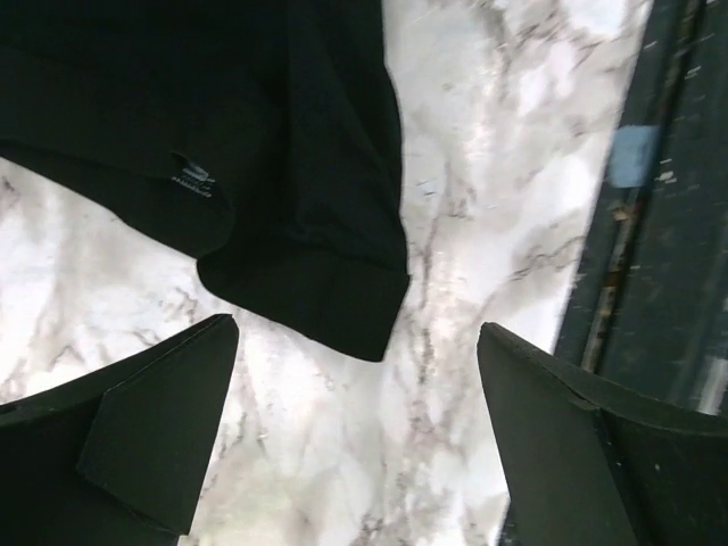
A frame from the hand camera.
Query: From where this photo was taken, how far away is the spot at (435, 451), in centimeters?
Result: 24.6 cm
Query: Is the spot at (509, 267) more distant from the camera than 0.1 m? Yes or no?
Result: yes
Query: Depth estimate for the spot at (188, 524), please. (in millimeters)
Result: 113 mm
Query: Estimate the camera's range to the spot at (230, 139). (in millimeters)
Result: 176 mm
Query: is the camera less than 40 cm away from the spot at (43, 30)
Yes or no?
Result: yes
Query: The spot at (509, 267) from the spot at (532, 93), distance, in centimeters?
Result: 8.7 cm
